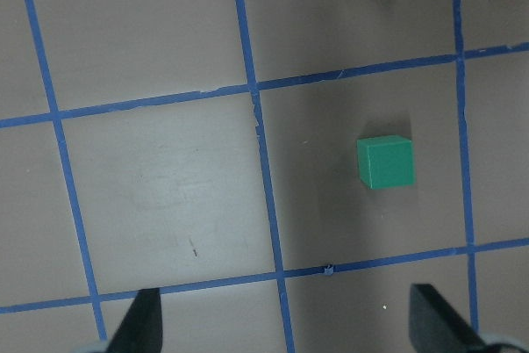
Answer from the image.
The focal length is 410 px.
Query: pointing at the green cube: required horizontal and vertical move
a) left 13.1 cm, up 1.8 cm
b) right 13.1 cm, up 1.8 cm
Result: b)
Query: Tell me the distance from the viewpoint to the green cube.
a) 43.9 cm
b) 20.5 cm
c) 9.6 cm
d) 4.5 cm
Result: a)
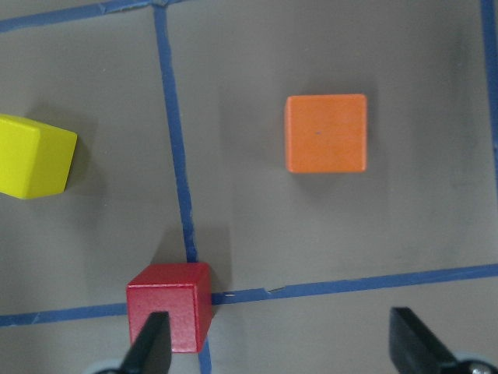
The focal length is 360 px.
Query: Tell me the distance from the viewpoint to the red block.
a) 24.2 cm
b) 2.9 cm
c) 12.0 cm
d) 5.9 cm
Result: a)
